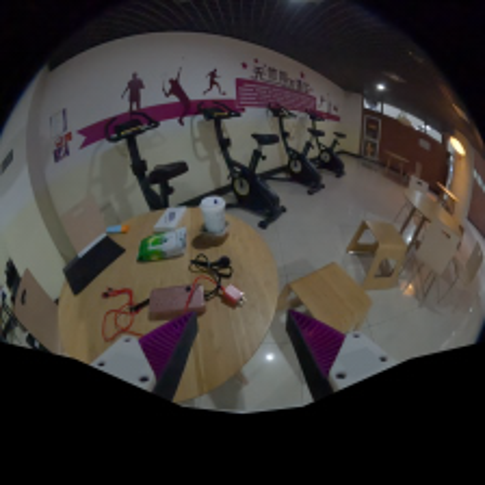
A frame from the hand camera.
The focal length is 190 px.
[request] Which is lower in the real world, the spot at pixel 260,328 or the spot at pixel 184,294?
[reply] the spot at pixel 260,328
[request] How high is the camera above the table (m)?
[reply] 0.45 metres
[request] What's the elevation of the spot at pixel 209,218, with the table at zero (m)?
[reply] 0.10 metres
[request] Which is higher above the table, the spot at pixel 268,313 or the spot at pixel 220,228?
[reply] the spot at pixel 220,228
